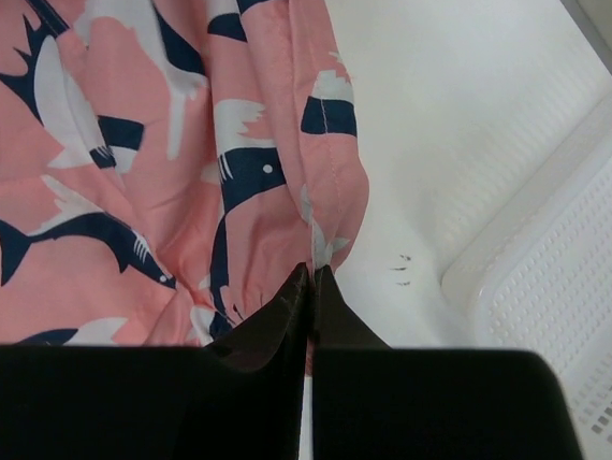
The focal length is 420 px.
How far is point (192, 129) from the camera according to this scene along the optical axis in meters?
0.185

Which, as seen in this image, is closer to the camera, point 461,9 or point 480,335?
point 480,335

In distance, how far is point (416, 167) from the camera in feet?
1.166

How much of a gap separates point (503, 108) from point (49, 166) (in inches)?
14.39

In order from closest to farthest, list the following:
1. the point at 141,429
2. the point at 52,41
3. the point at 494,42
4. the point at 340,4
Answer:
the point at 141,429, the point at 52,41, the point at 340,4, the point at 494,42

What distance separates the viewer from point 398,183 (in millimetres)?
353

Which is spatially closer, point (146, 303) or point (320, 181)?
point (320, 181)

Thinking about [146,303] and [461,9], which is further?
[461,9]

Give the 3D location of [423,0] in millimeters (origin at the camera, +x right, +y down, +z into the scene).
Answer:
(99, -193, 342)

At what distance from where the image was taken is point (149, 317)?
282 millimetres

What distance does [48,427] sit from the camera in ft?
0.105

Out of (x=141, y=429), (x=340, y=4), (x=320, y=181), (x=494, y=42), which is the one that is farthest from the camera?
(x=494, y=42)

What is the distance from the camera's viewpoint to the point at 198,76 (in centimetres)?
18.0

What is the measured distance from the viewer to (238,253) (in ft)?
0.551

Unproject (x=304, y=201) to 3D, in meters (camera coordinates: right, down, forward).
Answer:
(0.000, -0.010, 0.150)

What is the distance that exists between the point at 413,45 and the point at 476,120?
87mm

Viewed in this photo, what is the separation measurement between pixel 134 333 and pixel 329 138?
201 mm

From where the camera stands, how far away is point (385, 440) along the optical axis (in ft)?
0.098

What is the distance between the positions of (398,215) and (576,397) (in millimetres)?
267

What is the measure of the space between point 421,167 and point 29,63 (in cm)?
29.0

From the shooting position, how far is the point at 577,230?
399 mm

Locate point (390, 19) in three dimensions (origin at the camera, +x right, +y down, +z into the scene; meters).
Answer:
(0.069, -0.172, 0.336)

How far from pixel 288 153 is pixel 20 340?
22.6cm
